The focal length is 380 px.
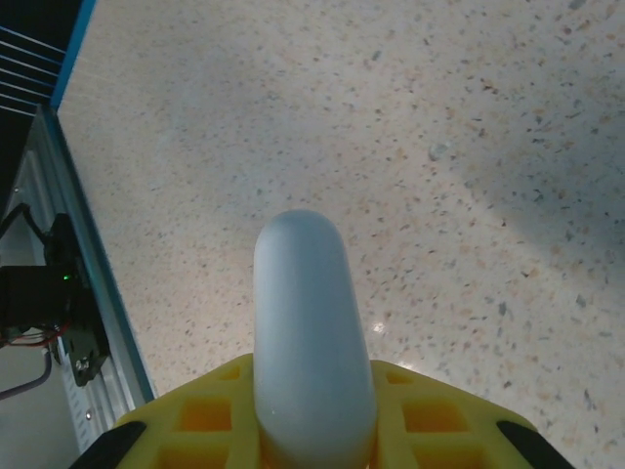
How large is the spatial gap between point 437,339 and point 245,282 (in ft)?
0.423

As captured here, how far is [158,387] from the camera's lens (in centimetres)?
31.0

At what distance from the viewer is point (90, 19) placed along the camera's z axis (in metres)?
0.453

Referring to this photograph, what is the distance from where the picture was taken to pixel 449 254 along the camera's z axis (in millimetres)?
166

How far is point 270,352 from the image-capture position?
2.73 inches

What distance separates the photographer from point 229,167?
10.52 inches

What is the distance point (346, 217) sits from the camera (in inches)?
7.94

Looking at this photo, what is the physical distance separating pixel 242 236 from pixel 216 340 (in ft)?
0.249

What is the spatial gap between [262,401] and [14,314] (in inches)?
16.10

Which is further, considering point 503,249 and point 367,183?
point 367,183

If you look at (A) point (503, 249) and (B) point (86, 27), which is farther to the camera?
(B) point (86, 27)

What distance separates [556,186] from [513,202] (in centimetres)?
1.6

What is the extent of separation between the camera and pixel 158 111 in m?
0.334

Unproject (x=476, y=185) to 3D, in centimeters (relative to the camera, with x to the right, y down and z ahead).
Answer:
(6.8, -2.3, 16.1)

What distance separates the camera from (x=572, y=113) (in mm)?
140

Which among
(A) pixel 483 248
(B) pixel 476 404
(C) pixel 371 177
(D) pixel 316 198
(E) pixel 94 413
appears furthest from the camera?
(E) pixel 94 413

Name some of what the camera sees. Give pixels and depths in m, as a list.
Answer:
- blue edge strip (98,254): 0.403 m
- white rounded plastic case (312,332): 0.069 m

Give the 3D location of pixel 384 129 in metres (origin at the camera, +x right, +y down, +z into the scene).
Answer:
(0.035, -0.054, 0.190)
